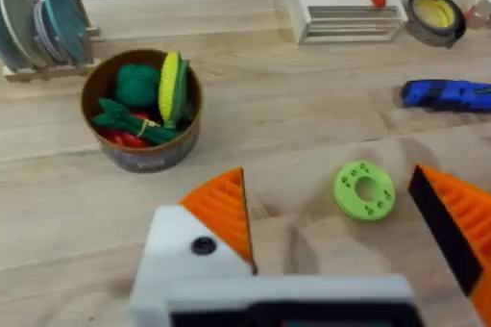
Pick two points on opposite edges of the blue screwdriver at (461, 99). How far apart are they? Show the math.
True size ≈ 5.1 cm
Edges: (461, 111), (463, 80)
Apparent size = √((463 - 461)² + (111 - 80)²) = 31 px
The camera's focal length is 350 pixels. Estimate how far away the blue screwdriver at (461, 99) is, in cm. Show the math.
Depth = focal length × true size / apparent size = 350 × 5.1 / 31 = 57.6 cm
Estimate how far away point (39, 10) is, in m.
0.444
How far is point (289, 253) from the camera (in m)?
0.468
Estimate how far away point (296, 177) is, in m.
0.510
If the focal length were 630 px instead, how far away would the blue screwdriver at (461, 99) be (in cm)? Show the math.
Depth = focal length × true size / apparent size = 630 × 5.1 / 31 = 103.6 cm
